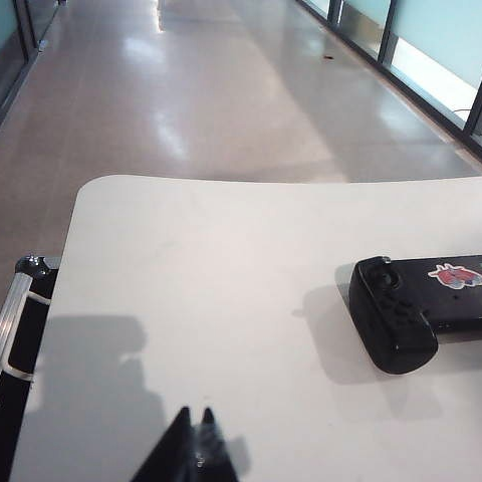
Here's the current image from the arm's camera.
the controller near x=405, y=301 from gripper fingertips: 0.320 meters
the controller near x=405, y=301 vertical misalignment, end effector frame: 0.148 meters down
